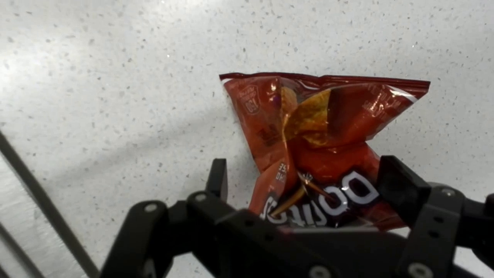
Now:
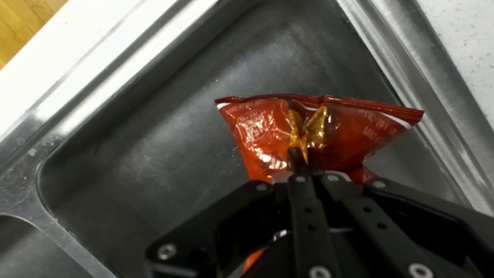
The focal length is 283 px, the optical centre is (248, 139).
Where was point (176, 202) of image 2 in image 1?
out of view
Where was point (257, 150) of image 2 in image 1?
moved
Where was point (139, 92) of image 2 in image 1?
out of view
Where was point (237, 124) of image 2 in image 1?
moved
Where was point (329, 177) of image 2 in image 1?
on the gripper
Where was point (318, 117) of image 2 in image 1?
moved
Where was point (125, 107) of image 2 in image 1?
out of view
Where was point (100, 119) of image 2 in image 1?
out of view
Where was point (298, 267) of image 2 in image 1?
on the gripper
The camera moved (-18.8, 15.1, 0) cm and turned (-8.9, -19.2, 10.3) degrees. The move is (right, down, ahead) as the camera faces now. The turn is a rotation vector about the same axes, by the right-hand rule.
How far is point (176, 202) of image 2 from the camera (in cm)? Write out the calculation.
Same point in image 1: out of view, so can't triangulate
Depth ≈ 42.3 cm
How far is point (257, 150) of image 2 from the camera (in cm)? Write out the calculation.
Same point in image 1: it moved, so can't triangulate
Depth ≈ 17.0 cm
